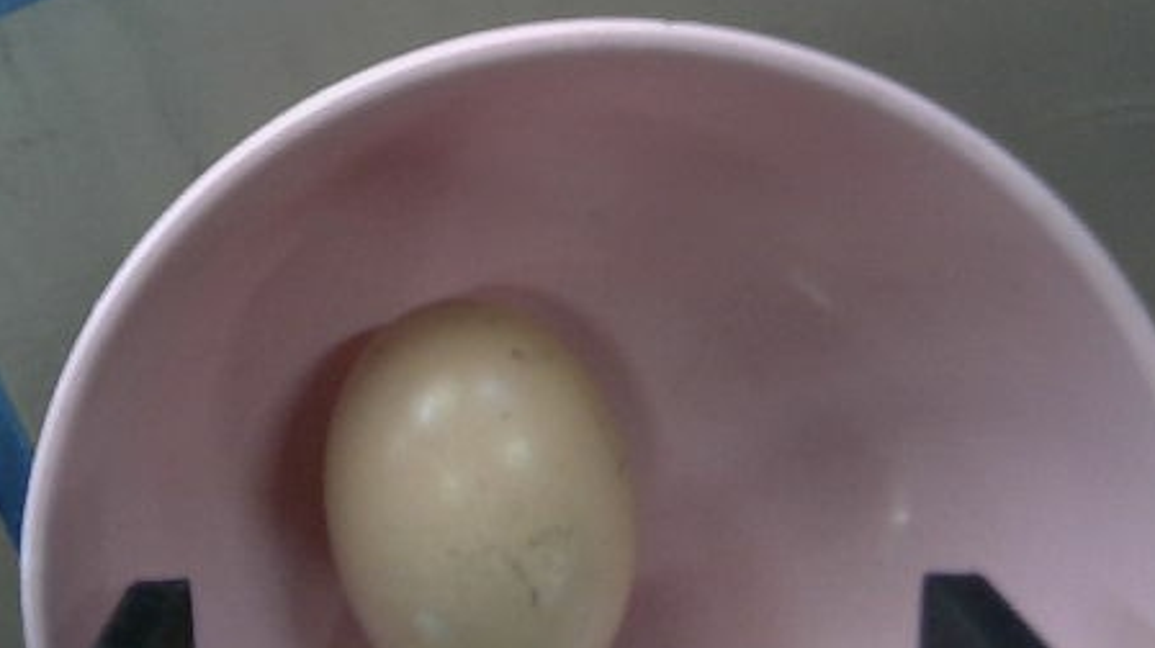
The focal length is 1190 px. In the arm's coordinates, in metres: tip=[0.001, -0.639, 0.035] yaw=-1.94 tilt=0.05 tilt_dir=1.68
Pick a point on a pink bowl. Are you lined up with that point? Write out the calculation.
Pink bowl: at (863, 327)
Where the gripper would land: (549, 605)
Offset right in the image ≈ 0.043 m
Offset up in the image ≈ 0.037 m
Image right, in the arm's axes = (cos(yaw), sin(yaw)) = (cos(-1.94), sin(-1.94)) = (-0.361, -0.933)
Image up, in the arm's axes = (-sin(yaw), cos(yaw)) = (0.933, -0.361)
Move = offset right × image right + offset up × image up = 0.043 × (-0.361, -0.933) + 0.037 × (0.933, -0.361) = (0.019, -0.053) m
Target = tip + move = (0.001, -0.639) + (0.019, -0.053) = (0.020, -0.692) m
Distance to move = √(0.019² + (-0.053)²) = 0.056 m
Lined up (within 0.02 m)? 0.056 ≥ 0.02, so no
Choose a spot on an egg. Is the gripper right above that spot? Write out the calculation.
Egg: at (477, 507)
Where the gripper would land: (549, 605)
Offset right in the image ≈ -0.010 m
Offset up in the image ≈ 0.014 m
Image right, in the arm's axes = (cos(yaw), sin(yaw)) = (cos(-1.94), sin(-1.94)) = (-0.361, -0.933)
Image up, in the arm's axes = (-sin(yaw), cos(yaw)) = (0.933, -0.361)
Move = offset right × image right + offset up × image up = -0.010 × (-0.361, -0.933) + 0.014 × (0.933, -0.361) = (0.017, 0.004) m
Target = tip + move = (0.001, -0.639) + (0.017, 0.004) = (0.018, -0.635) m
Distance to move = √(0.017² + 0.004²) = 0.017 m
Lined up (within 0.02 m)? 0.017 < 0.02, so yes
